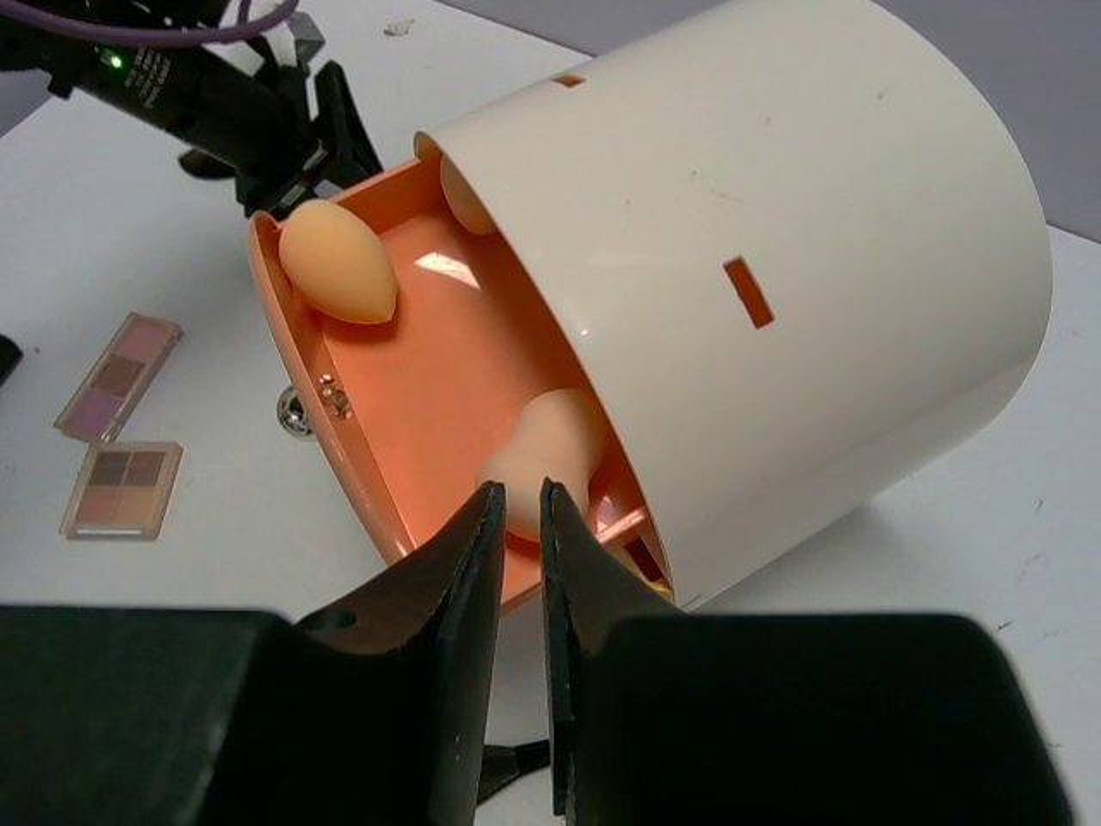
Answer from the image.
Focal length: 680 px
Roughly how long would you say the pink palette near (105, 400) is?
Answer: It comes to about 11 cm.
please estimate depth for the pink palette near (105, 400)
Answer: Estimated at 50 cm.
